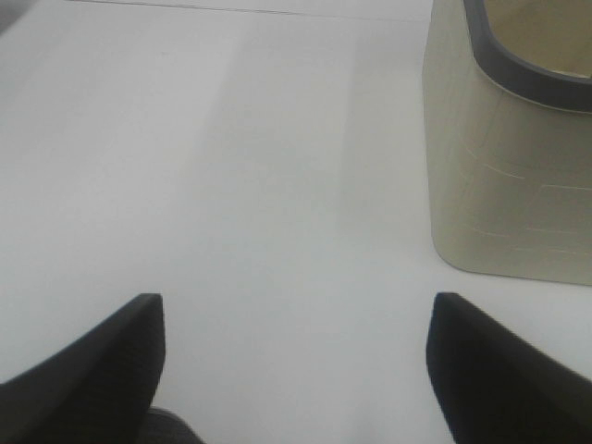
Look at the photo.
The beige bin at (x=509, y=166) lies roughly 8.7in from the fingertips.
